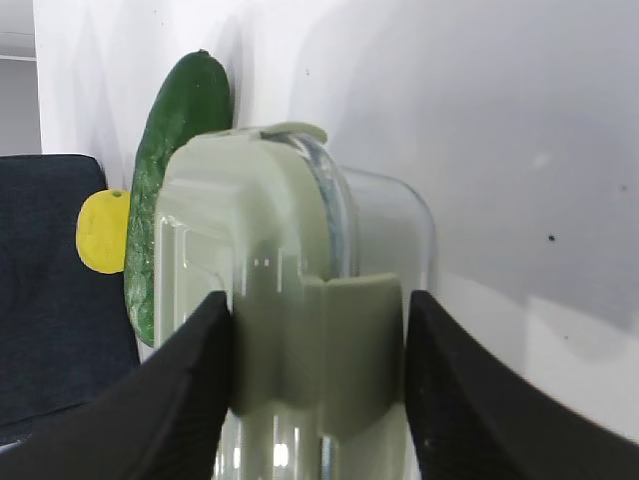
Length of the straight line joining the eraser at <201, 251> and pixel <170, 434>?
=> I can't tell, because I don't see any eraser.
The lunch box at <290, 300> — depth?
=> ~99 millimetres
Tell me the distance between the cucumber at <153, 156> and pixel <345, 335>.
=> ~185 millimetres
